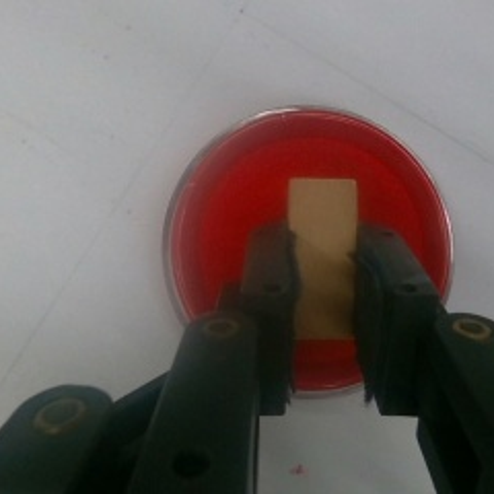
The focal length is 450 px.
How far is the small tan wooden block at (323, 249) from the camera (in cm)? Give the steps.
Actual size ≈ 3.3 cm
Opposite edges: (323, 180), (323, 338)
Apparent size = 338 − 180 = 158 px
Distance from the camera = focal length × actual size ÷ apparent size = 450 × 3.3 ÷ 158 = 9.4 cm
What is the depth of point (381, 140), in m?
0.128
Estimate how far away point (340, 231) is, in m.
0.095
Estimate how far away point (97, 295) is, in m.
0.129
